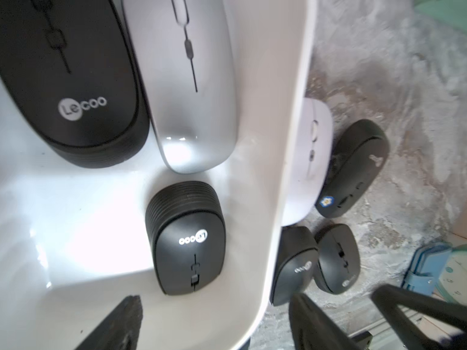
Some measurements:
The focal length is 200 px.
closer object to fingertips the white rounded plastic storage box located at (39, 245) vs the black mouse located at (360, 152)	The white rounded plastic storage box
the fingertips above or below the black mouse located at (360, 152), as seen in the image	Below
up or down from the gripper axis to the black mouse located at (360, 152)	Up
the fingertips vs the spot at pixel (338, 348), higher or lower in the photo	Higher
